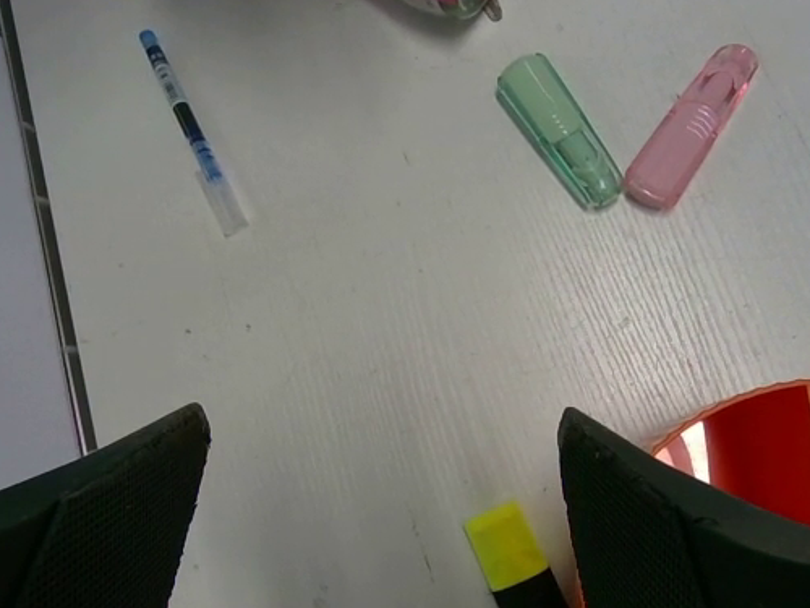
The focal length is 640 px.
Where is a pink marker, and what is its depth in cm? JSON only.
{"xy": [671, 156], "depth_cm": 29.0}
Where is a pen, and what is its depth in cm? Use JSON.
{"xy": [217, 188], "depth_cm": 35.1}
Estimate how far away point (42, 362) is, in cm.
35.7
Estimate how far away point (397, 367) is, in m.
0.31
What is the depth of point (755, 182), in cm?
29.1
